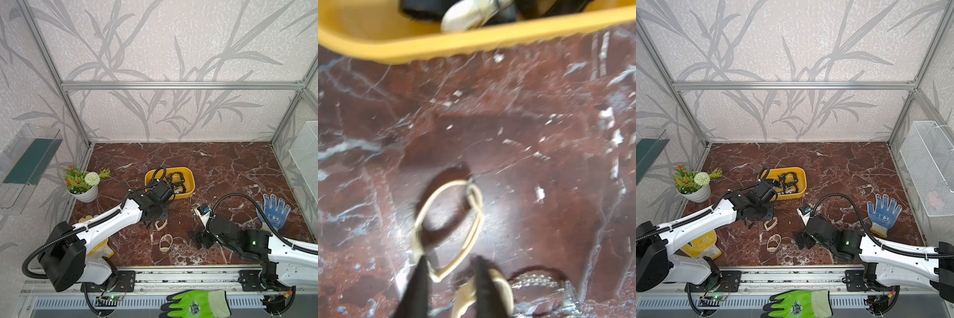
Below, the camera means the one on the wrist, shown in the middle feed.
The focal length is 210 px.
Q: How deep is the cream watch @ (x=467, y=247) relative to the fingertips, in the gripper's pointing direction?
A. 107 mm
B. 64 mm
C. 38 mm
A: B
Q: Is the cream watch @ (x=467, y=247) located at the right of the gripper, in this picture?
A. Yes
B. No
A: A
